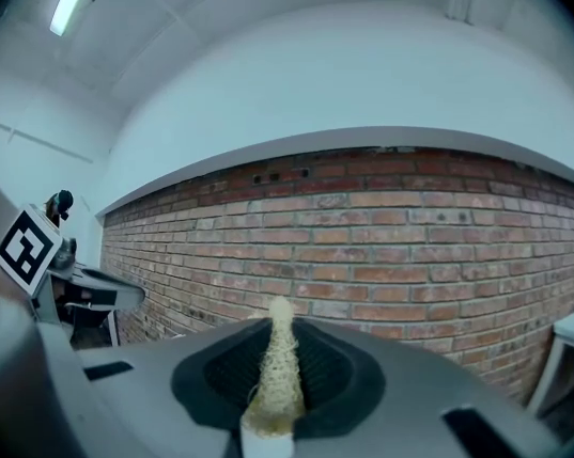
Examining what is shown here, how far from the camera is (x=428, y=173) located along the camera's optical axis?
0.427 metres

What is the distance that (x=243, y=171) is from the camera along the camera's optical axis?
65.9 centimetres

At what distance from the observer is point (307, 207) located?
539 millimetres

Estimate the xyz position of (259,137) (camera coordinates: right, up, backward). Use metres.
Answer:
(-0.090, 0.302, -0.489)

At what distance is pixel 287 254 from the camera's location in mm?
531

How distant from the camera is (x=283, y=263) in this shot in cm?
52.9

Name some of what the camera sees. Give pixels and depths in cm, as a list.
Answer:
- scrubber [276,372]: 8.1 cm

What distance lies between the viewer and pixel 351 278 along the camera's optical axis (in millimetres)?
453

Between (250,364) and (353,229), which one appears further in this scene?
(353,229)

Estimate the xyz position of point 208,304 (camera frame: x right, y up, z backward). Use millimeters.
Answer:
(-327, -316, -594)

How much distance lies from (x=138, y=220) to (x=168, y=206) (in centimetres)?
41.8

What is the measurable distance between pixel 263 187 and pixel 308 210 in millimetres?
204

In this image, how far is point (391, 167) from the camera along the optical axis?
0.471 meters

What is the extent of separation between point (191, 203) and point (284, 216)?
0.505m

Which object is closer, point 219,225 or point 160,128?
point 219,225

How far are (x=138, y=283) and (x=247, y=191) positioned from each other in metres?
0.992

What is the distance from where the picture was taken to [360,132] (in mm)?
411
